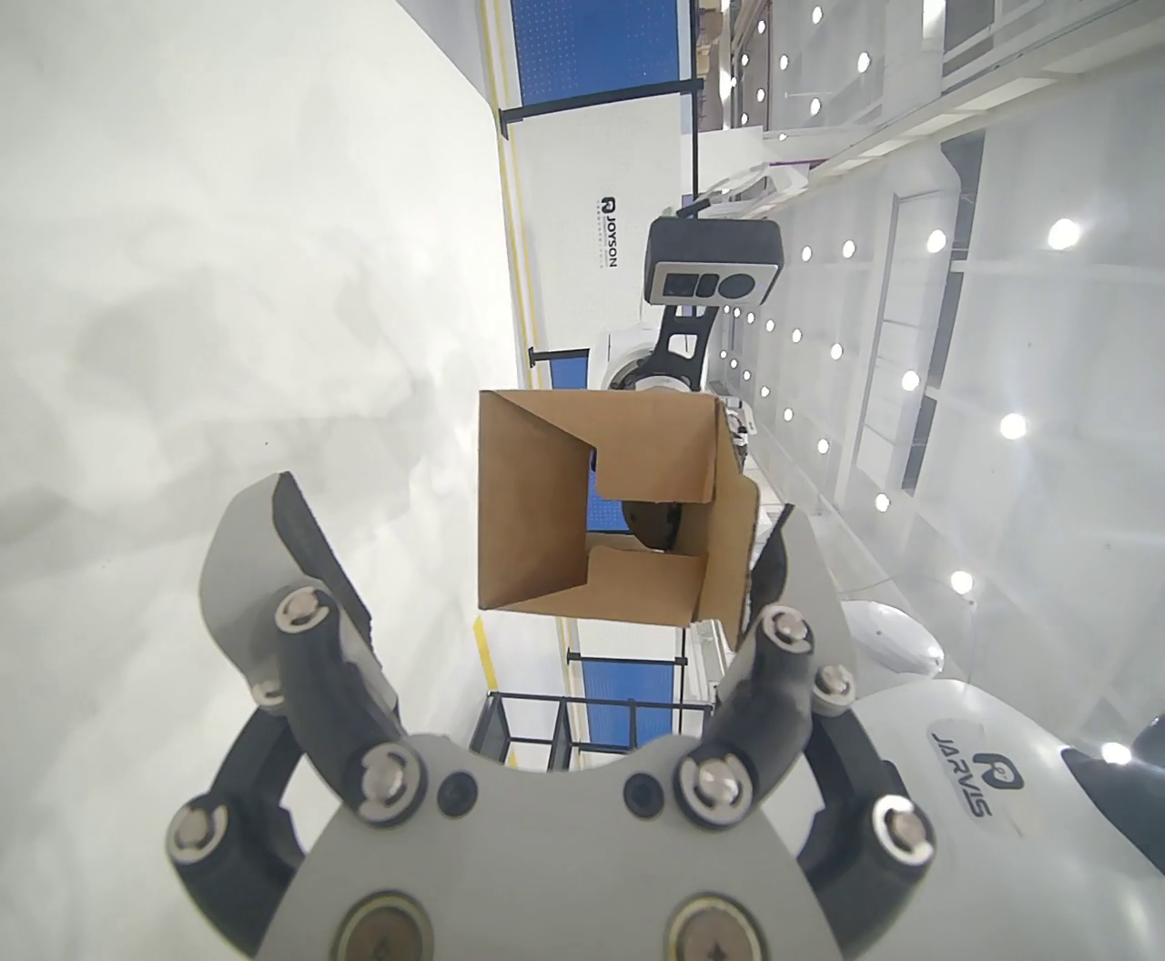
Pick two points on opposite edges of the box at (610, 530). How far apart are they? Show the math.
Physical size ≈ 8.4 cm
Opposite edges: (601, 619), (625, 391)
Size in the image = √((625 - 601)² + (619 - 391)²) = 229 px
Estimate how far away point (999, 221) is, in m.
3.459
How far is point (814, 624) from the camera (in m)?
0.087
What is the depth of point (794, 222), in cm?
641.3
